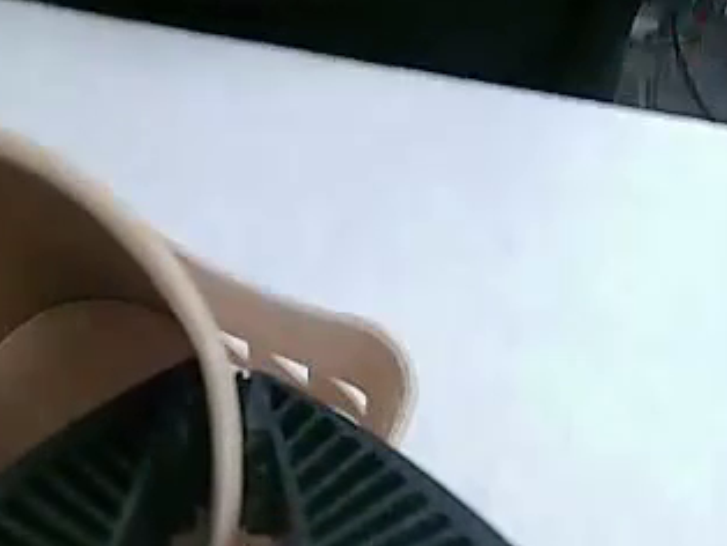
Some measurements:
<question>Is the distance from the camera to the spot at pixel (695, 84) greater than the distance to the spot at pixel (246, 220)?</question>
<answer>yes</answer>
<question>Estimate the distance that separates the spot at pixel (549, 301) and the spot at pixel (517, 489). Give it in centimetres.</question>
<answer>8.0</answer>
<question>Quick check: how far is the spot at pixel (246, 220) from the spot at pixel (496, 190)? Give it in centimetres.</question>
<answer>10.7</answer>
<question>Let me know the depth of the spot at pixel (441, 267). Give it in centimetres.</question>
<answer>42.4</answer>
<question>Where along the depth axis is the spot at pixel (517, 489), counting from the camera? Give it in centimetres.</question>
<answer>37.7</answer>
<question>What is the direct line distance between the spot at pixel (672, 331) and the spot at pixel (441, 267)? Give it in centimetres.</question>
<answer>9.1</answer>
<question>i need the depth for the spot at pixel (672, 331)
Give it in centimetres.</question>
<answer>41.5</answer>
